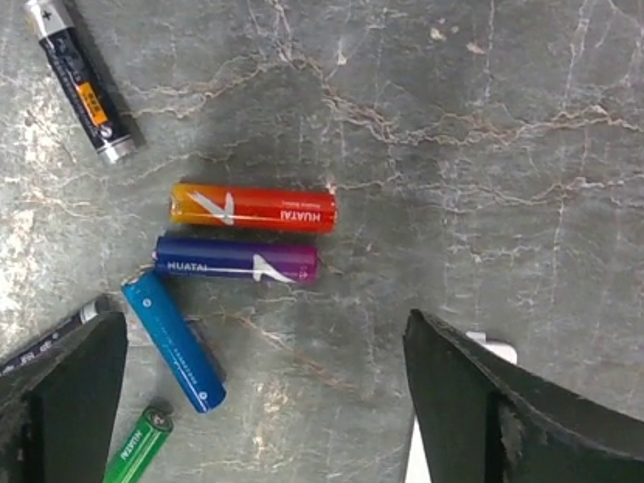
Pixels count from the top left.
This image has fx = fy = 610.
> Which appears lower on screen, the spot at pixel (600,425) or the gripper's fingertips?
the spot at pixel (600,425)
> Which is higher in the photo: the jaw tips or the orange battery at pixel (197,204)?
the orange battery at pixel (197,204)
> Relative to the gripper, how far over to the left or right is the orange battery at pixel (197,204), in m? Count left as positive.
0.016
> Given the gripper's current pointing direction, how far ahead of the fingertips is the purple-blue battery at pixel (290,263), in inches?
0.7
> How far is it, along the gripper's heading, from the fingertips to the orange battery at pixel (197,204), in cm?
2.7
